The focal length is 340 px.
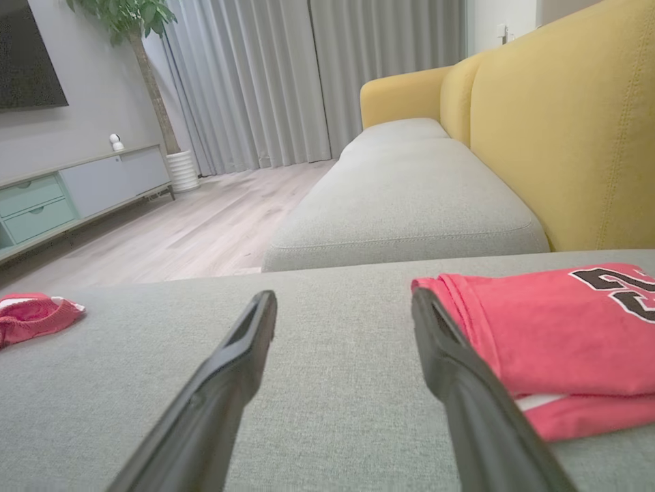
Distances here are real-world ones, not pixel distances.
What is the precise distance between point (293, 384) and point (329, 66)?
3.926 m

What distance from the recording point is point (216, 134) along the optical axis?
4082 millimetres

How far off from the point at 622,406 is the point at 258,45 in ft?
13.732

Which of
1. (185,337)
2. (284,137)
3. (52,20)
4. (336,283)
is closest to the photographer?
(185,337)

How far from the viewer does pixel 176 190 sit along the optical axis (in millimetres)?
3534

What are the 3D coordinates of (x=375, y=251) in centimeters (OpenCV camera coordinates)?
(9.1, 1.0, 63.7)

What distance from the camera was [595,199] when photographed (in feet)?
1.646

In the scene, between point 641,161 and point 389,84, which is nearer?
point 641,161

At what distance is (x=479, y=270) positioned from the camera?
394 mm

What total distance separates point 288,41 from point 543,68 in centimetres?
350.5

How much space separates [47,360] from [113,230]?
2551 millimetres

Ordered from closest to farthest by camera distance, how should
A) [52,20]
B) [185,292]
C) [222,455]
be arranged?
[222,455] < [185,292] < [52,20]

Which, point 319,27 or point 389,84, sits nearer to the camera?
point 389,84

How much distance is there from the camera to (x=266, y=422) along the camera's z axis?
0.231 m

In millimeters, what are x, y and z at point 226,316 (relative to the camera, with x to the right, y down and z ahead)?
(-114, 80, 377)

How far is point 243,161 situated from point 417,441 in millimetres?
4275

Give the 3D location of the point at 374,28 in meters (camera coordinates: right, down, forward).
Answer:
(0.463, -2.154, 3.453)

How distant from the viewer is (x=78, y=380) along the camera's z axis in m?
0.317

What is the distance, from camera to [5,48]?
215.9cm

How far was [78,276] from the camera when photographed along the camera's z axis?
69.43 inches

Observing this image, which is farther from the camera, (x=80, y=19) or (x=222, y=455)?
(x=80, y=19)

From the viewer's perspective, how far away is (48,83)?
2433 millimetres

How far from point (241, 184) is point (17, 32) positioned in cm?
184.4
